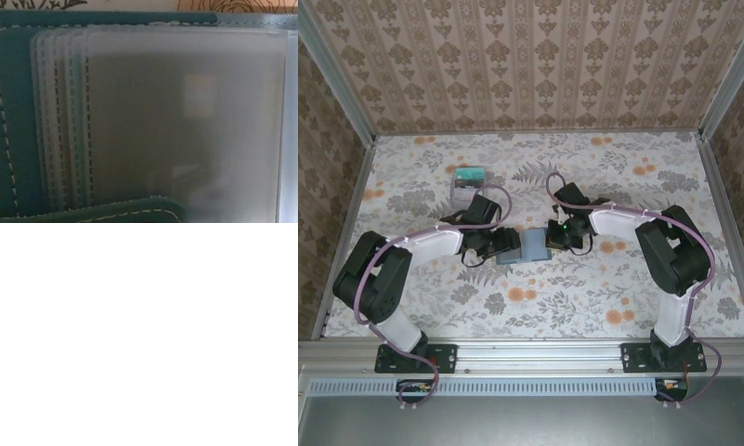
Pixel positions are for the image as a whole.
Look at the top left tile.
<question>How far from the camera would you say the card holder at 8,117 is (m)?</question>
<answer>0.082m or so.</answer>
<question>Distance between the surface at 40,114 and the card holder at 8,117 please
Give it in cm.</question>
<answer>approx 0.6cm</answer>
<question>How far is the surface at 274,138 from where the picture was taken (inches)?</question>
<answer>It's 4.0in away.</answer>
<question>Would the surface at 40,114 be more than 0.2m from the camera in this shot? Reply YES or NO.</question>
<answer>NO.</answer>
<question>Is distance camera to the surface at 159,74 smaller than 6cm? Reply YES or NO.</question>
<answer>NO.</answer>
